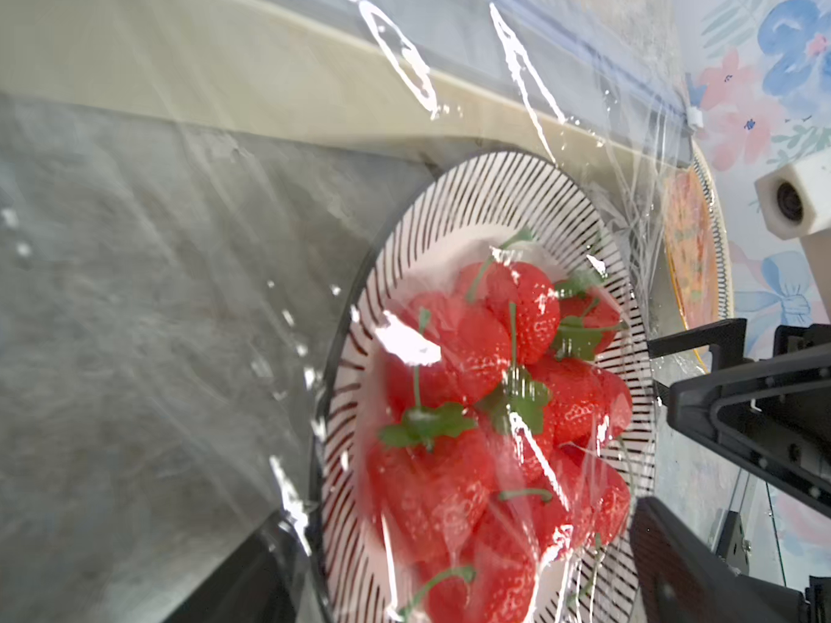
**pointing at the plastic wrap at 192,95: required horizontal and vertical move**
The planar move that aligns the end effector with the plastic wrap at 192,95 is 7.9 cm left and 8.0 cm up.

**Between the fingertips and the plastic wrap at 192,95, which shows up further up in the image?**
The plastic wrap at 192,95 is further up in the image.

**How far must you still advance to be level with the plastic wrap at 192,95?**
Moving straight along its axis, the tool tip reaches the level of the plastic wrap at 192,95 after 6.1 cm.

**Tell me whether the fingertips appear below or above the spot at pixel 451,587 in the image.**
The fingertips appear above the spot at pixel 451,587 in the image.

